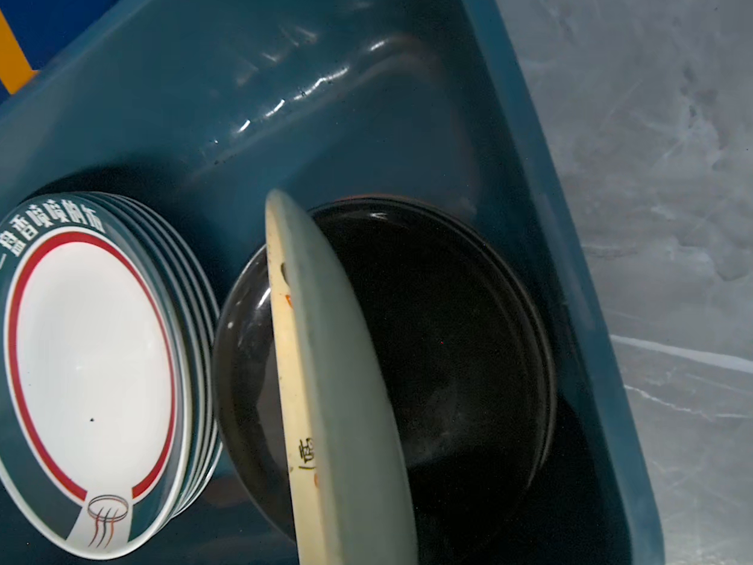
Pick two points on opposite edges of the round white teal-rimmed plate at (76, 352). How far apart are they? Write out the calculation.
Physical size ≈ 18.1 cm
Edge pixels: (54, 195), (105, 558)
Size in pixels = sqrt((105 - 54)^2 + (558 - 195)^2) = 367 px
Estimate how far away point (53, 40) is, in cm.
25.4
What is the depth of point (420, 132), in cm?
18.2
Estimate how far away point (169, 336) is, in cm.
19.1
